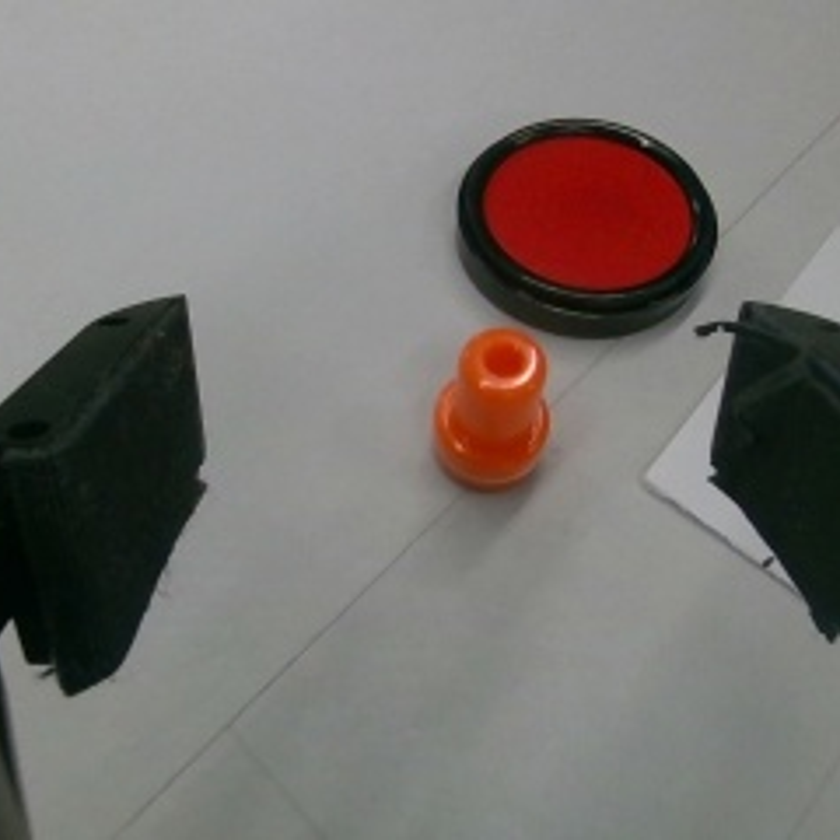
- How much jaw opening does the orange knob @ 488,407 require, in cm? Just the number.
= 2.4
